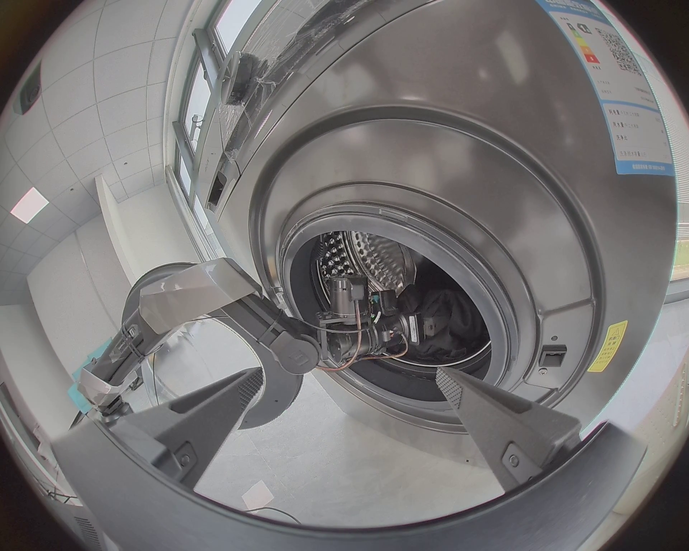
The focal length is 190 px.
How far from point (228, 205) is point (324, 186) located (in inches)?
8.45

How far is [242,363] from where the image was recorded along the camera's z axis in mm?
310

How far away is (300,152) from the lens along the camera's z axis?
13.8 centimetres

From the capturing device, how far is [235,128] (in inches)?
5.93

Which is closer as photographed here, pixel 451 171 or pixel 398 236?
pixel 451 171

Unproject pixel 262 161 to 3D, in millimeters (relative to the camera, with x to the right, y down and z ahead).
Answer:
(-85, -117, 166)

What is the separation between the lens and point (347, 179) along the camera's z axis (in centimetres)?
13.4

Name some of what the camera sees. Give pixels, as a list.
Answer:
- garment (448, 323)

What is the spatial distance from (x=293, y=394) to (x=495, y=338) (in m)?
0.412

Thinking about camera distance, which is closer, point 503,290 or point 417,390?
point 503,290

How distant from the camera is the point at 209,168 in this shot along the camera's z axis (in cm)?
24.1

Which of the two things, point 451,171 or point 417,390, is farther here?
point 417,390

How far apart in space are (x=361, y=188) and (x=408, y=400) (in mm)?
318

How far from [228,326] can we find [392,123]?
37.4 cm

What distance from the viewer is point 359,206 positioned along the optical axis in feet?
0.453

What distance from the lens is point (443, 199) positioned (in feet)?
0.334

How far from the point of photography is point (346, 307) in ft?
0.800

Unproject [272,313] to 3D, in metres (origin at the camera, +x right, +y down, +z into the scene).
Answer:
(-0.092, 0.048, 0.224)
